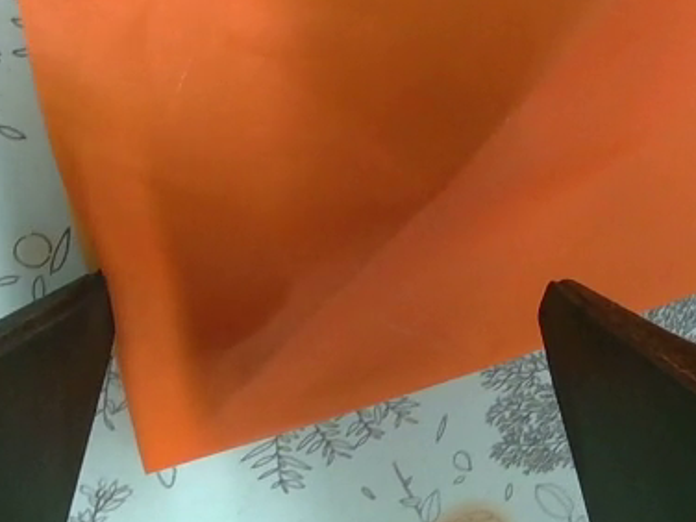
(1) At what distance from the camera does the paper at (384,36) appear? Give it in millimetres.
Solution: 146 millimetres.
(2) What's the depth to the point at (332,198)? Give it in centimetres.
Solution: 15.6 centimetres.
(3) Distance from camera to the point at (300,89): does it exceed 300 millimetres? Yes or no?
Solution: No.
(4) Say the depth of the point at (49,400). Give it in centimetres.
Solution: 11.8 centimetres.
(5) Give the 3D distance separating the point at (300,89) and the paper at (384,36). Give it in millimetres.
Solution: 20 millimetres.
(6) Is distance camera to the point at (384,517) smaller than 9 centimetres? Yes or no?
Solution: No.
